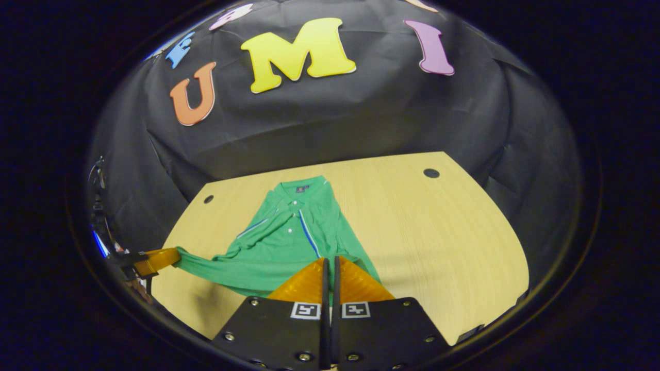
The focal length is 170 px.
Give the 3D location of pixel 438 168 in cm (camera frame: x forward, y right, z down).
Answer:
(47.8, 36.3, -8.4)

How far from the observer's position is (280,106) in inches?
18.34

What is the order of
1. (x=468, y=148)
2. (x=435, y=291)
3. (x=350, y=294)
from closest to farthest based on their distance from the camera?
(x=350, y=294)
(x=435, y=291)
(x=468, y=148)

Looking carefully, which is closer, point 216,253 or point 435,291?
point 435,291

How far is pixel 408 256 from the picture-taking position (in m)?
0.27

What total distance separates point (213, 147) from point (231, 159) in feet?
0.36

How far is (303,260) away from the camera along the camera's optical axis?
29.6cm

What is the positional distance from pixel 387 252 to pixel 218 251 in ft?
1.35

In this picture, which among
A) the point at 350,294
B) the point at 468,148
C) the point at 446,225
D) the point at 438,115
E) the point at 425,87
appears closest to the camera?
the point at 350,294

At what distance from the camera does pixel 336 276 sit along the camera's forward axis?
4.14 inches

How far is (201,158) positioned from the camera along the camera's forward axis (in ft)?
1.85

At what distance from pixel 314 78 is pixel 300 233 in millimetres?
508

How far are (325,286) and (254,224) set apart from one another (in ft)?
1.11

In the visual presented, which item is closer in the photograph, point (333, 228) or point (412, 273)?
point (412, 273)

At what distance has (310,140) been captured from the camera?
552 millimetres

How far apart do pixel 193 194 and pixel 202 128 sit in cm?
44.4

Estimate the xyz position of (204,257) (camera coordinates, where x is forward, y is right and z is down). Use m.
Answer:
(0.313, -0.345, 0.210)

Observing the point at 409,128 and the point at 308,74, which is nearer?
the point at 308,74

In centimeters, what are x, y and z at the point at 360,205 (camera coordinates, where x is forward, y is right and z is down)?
(40.8, 7.1, 4.4)

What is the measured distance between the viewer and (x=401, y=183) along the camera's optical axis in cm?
45.0

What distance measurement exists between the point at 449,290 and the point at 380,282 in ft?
0.46

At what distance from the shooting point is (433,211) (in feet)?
1.13

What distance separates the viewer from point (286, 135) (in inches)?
21.09
